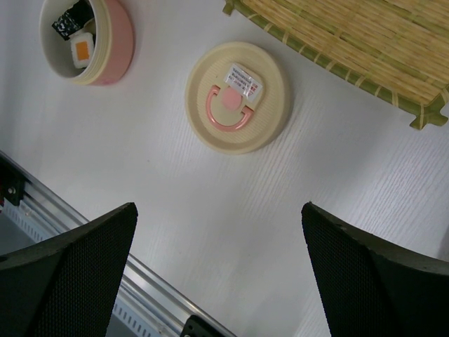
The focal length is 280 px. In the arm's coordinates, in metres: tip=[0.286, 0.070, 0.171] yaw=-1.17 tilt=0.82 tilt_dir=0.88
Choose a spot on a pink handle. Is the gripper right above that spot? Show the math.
Pink handle: pixel (247, 111)
Spot straight below the gripper: (285, 168)
Error right in the image ≈ -0.037 m
Error up in the image ≈ 0.058 m
Image right, in the arm's axes = (cos(yaw), sin(yaw)) = (cos(-1.17), sin(-1.17)) = (0.390, -0.921)
Image up, in the arm's axes = (-sin(yaw), cos(yaw)) = (0.921, 0.390)
Move = error right · image right + error up · image up = -0.037 · (0.390, -0.921) + 0.058 · (0.921, 0.390) = (0.039, 0.057) m
New position = tip + move = (0.286, 0.070) + (0.039, 0.057) = (0.325, 0.127) m
Distance to move = √(0.039² + 0.057²) = 0.069 m
Lined up (within 0.02 m)? 0.069 ≥ 0.02, so no
